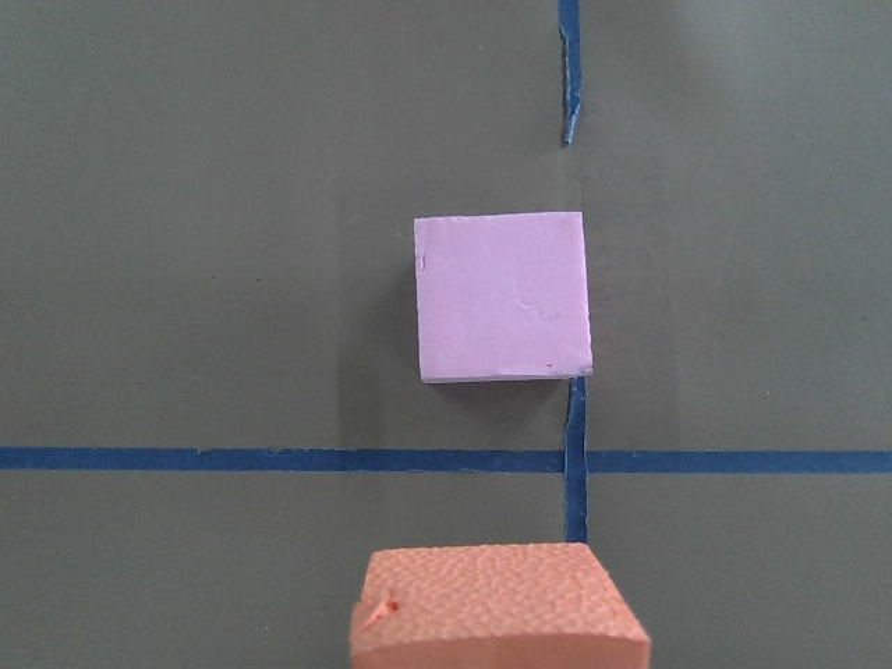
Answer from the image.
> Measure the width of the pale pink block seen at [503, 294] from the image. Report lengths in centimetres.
about 6 centimetres
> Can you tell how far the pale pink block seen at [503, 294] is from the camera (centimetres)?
about 23 centimetres
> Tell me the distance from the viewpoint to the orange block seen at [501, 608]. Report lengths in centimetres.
about 12 centimetres
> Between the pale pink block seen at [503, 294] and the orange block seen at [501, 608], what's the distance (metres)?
about 0.14 metres
